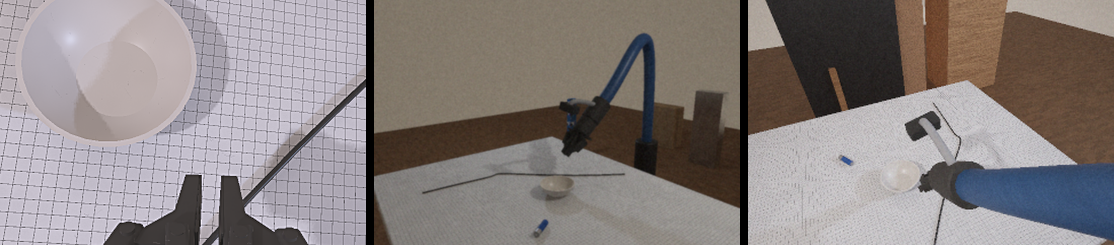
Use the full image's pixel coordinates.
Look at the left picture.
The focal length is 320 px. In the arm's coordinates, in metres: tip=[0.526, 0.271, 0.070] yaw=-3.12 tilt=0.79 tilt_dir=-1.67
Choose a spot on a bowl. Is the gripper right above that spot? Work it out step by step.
Bowl: pixel (106, 63)
Spot straight below the gripper: (195, 196)
Offset right in the picture ≈ -0.062 m
Offset up in the picture ≈ 0.082 m
Picture right, in the arm's axes = (cos(yaw), sin(yaw)) = (cos(-3.12), sin(-3.12)) = (-1.000, -0.022)
Picture up, in the arm's axes = (-sin(yaw), cos(yaw)) = (0.022, -1.000)
Move = offset right × picture right + offset up × picture up = -0.062 × (-1.000, -0.022) + 0.082 × (0.022, -1.000) = (0.064, -0.081) m
Target = tip + move = (0.526, 0.271) + (0.064, -0.081) = (0.590, 0.190) m
Distance to move = √(0.064² + (-0.081)²) = 0.103 m
Lined up (within 0.02 m)? 0.103 ≥ 0.02, so no
